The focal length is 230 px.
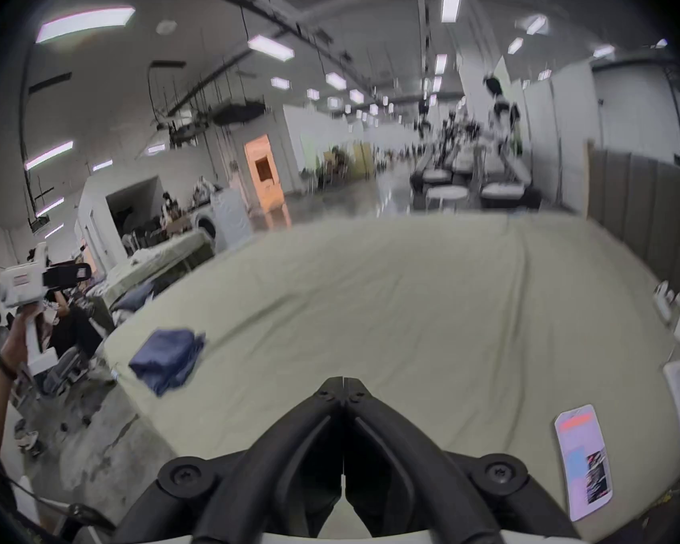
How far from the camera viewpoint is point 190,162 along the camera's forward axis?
20.135ft

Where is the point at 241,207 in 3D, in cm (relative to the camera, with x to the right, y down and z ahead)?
(-135.6, -90.6, 291.1)

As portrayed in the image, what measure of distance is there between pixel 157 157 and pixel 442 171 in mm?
7849

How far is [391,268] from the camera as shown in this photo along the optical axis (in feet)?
1.968

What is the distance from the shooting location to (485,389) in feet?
0.791

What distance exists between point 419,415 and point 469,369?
0.342 ft

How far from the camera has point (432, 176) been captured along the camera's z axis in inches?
133.04

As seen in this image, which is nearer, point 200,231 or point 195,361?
point 195,361

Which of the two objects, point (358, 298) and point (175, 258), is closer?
point (358, 298)

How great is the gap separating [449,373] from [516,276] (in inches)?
12.97

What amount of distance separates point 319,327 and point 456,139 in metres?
5.047

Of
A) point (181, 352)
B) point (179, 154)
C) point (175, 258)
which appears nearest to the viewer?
point (181, 352)

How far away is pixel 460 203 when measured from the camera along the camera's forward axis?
1.348 metres

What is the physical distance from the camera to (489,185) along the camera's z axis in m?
2.065

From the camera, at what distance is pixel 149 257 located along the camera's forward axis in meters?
1.462

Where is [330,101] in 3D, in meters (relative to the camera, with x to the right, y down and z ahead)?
(-0.349, -6.213, 6.854)

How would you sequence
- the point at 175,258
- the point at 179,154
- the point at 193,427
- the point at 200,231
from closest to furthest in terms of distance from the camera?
the point at 193,427 → the point at 175,258 → the point at 200,231 → the point at 179,154

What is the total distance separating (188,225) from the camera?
2736 mm

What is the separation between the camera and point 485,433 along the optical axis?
0.189 metres

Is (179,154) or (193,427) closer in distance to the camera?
(193,427)

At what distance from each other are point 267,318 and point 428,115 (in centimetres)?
405.0

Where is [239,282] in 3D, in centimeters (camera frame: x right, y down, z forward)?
(-35.1, 3.3, 74.4)

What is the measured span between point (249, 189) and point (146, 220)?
12.658 feet
